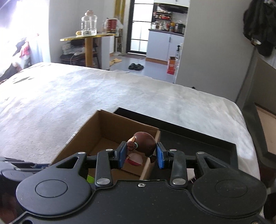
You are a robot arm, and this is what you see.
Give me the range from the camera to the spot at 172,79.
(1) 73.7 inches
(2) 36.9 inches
(1) 73.7 inches
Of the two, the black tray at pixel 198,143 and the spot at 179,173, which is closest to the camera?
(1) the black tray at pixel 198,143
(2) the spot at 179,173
(2) the spot at 179,173
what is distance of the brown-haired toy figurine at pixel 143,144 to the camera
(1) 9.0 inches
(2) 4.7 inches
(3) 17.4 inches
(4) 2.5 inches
(2) 4.7 inches
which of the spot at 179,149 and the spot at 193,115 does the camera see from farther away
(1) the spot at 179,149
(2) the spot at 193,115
(2) the spot at 193,115
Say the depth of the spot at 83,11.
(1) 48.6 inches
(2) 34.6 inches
(1) 48.6 inches
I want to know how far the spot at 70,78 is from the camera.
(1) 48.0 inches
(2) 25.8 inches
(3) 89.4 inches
(2) 25.8 inches
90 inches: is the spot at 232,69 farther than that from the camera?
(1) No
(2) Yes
(1) No
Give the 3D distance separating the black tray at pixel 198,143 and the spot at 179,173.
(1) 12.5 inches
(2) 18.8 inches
(1) 12.5 inches
